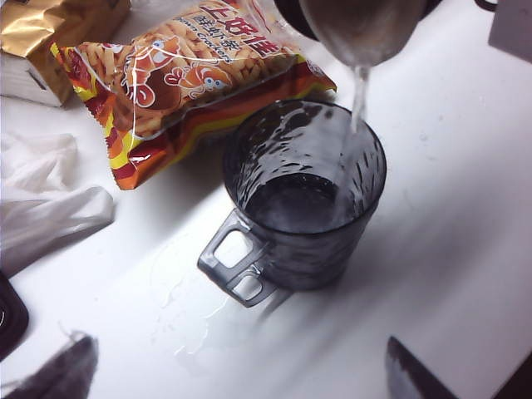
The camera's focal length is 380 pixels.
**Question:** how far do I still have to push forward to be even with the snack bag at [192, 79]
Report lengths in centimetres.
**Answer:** 18.9

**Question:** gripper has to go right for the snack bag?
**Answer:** Nope

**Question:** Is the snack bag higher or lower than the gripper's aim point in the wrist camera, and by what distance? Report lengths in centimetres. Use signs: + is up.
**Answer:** 2.9

